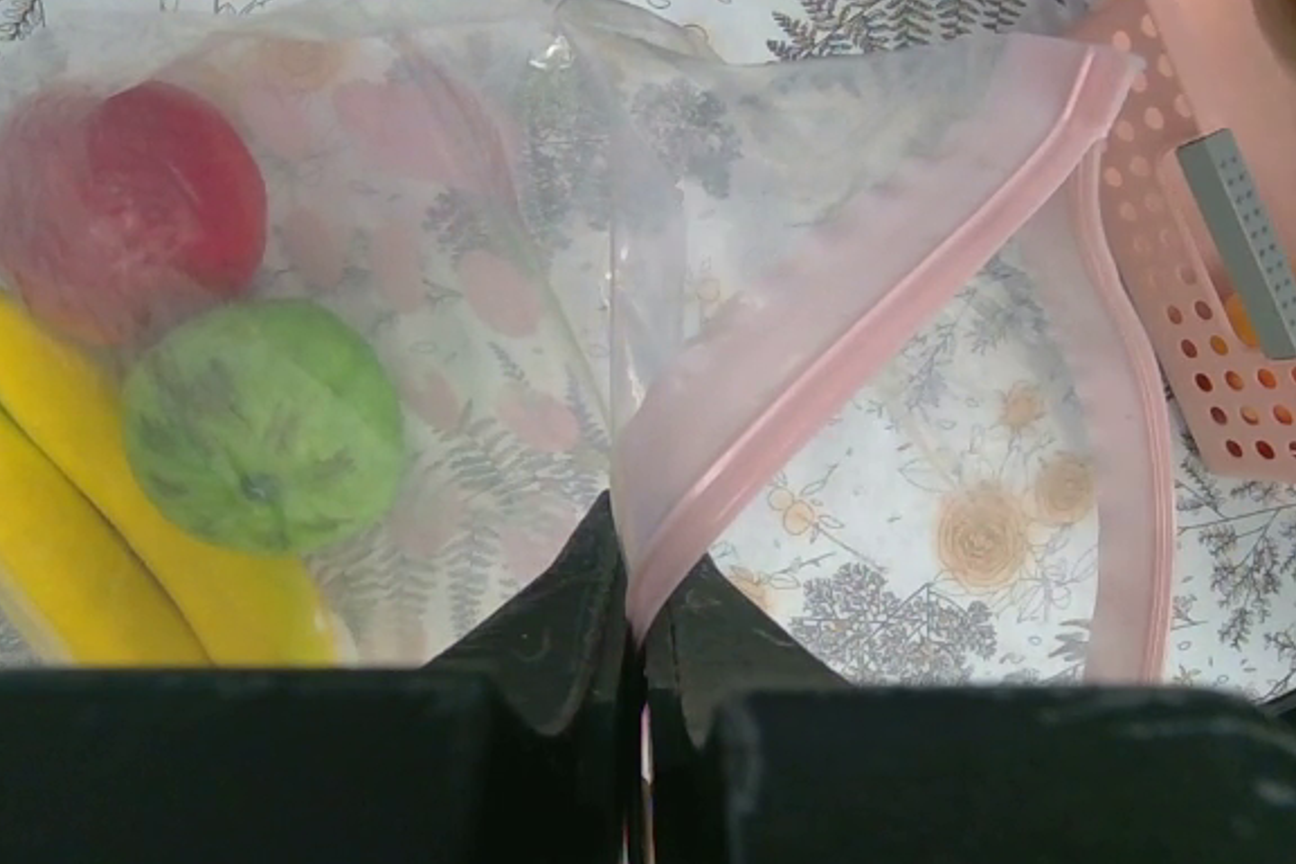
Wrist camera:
Taking depth into account, the red fruit at x=120, y=205 and the green fruit at x=259, y=397 are 7 cm apart.
Edge to edge, the green fruit at x=259, y=397 spans 7 cm.
The red fruit at x=120, y=205 has a depth from the camera of 26 cm.
